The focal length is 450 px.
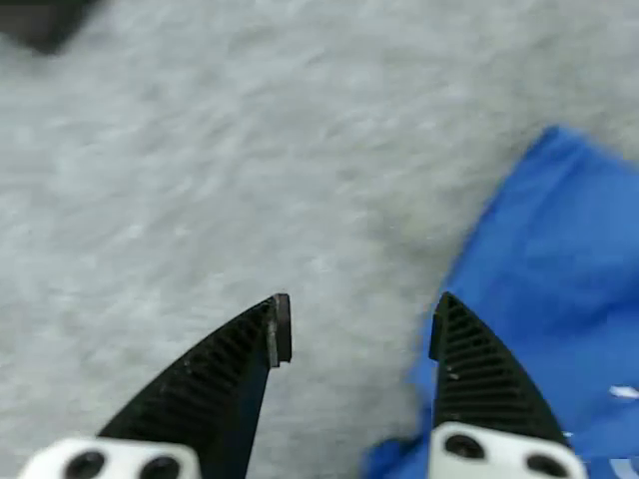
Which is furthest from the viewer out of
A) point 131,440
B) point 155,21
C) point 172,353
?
point 172,353

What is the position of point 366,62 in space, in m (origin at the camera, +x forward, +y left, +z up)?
(0.204, -0.027, 0.077)

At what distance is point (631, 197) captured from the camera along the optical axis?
0.212 meters

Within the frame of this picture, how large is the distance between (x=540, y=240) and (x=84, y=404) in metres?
0.239

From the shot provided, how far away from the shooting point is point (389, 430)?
245 mm

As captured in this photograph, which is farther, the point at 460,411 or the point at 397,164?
the point at 397,164

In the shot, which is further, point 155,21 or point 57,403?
point 57,403

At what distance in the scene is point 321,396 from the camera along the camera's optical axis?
23.8cm

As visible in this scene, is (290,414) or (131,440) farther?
(290,414)

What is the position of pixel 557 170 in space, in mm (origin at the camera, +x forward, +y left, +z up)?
(210, -115, 30)

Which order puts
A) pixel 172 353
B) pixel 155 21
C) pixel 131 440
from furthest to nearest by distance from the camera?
pixel 172 353
pixel 155 21
pixel 131 440

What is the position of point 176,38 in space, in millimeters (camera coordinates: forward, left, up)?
(197, 57, 85)

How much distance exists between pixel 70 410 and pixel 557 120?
0.278 m

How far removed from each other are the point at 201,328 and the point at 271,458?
8.2cm

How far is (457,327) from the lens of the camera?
11.3 cm

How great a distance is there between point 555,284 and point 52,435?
0.859 ft

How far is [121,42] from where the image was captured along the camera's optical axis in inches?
7.71

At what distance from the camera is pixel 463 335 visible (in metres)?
0.109

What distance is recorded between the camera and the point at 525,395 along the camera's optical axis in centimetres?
8.9

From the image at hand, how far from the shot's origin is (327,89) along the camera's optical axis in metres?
0.205

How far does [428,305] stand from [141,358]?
14.7 cm

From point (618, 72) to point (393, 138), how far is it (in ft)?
0.357

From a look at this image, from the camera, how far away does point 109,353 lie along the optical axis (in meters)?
0.226
